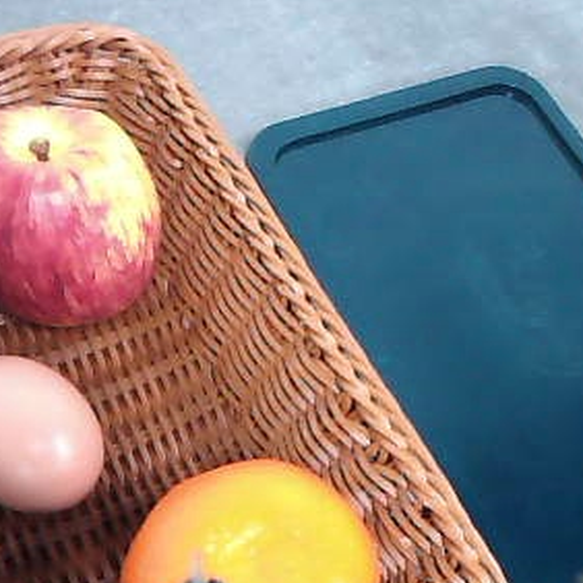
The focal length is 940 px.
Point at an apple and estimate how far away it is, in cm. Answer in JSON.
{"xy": [48, 197], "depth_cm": 30.2}
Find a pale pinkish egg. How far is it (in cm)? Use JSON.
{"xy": [21, 431], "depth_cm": 29.2}
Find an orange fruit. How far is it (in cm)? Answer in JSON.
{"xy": [265, 528], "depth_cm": 27.1}
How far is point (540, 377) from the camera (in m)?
0.40
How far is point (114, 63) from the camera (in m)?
0.37
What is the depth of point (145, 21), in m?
0.46
